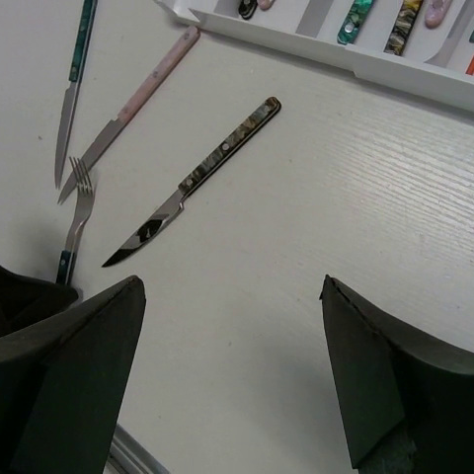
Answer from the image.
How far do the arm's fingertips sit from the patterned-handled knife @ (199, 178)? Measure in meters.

0.209 m.

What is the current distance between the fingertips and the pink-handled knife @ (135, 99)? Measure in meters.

0.302 m.

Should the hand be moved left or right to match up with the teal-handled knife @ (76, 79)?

Left.

